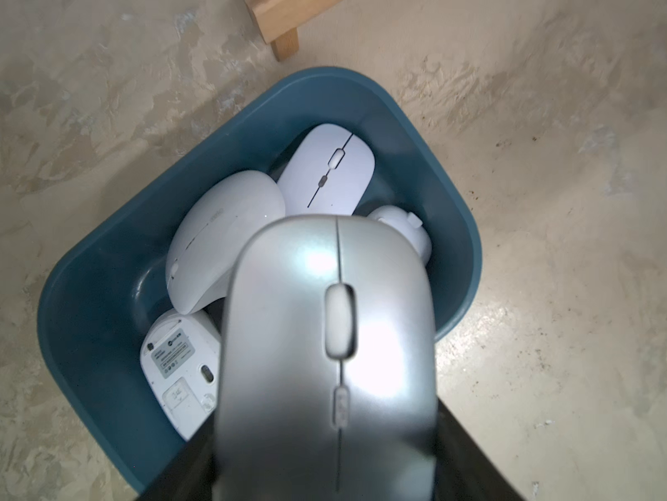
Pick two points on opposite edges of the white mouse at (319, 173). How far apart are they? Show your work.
Physical size ≈ 5.3 cm
Edge pixels: (291, 158), (361, 197)
Apparent size = √((361 − 291)² + (197 − 158)²) = 80 px
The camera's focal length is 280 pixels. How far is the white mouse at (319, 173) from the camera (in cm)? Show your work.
Distance from the camera = focal length × physical size ÷ apparent size = 280 × 5.3 ÷ 80 = 18.6 cm
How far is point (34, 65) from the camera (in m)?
0.207
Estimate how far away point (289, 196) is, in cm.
18.8
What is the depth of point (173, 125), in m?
0.210
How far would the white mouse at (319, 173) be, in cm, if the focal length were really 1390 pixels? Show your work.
Distance from the camera = focal length × physical size ÷ apparent size = 1390 × 5.3 ÷ 80 = 92.1 cm
